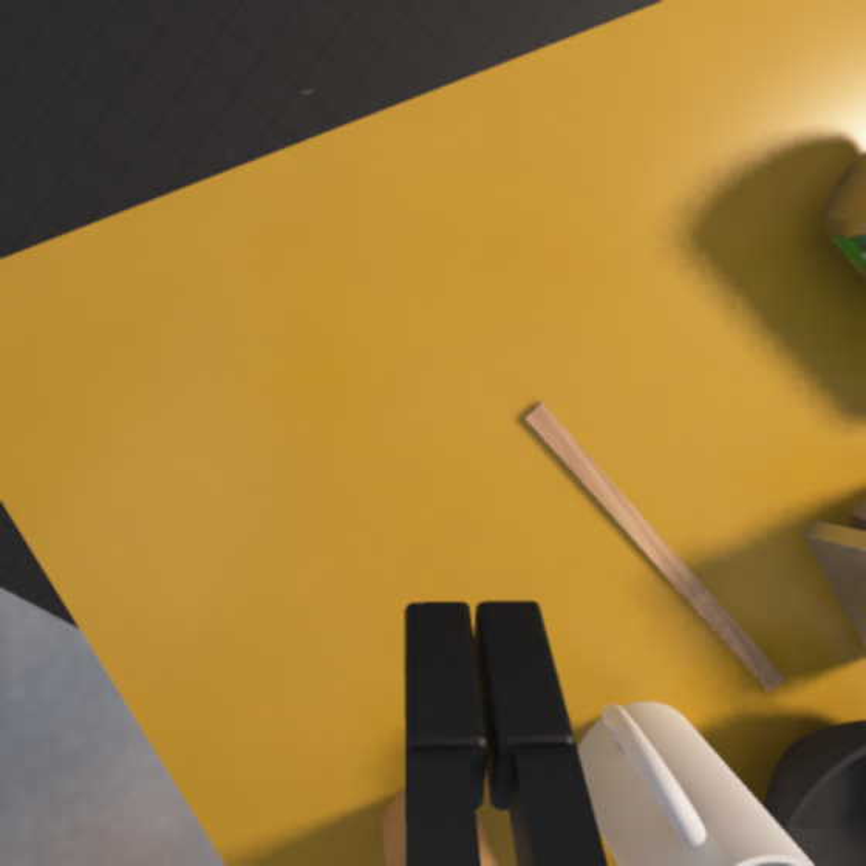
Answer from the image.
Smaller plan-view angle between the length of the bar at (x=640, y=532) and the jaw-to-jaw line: 47 deg
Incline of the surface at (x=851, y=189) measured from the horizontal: 90 deg
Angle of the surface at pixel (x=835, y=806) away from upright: 90 deg
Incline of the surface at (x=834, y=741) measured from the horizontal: 61 deg
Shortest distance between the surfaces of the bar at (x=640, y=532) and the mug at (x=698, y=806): 40 mm
